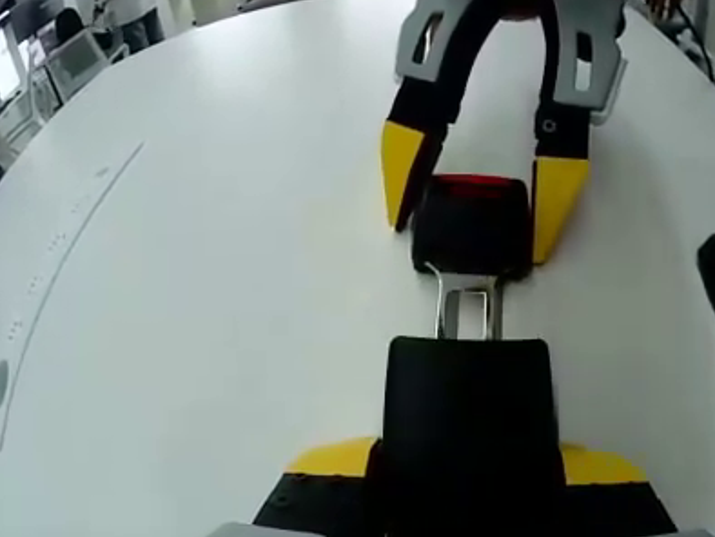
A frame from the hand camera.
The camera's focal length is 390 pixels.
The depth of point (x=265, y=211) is 221 millimeters.
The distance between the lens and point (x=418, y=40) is 158 millimeters.
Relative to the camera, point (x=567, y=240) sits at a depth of 166 millimeters.
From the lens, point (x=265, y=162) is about 253 millimeters away.
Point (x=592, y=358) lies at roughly 129 millimeters from the camera.
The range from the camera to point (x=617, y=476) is 70 millimeters.
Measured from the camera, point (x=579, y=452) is 86 millimeters away.
